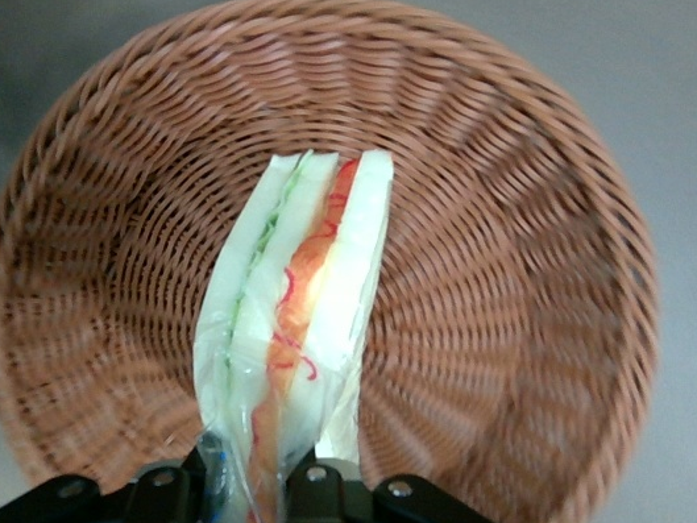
distance from the surface at (685, 33) to the surface at (293, 336)? -> 0.243 m.
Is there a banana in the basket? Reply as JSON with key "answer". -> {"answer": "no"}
The sandwich at (301, 316) or the surface at (443, 418): which one is farther away from the camera? -> The surface at (443, 418).
Calculate the distance from the basket at (518, 289) to the sandwich at (301, 316). -> 0.152 m.
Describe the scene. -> A wrapped sandwich with white bread and an orange-red filling is held by a black gripper at the bottom of the view. Behind it is a round, brown woven basket on a plain grayish surface.
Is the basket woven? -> Yes, it's woven.
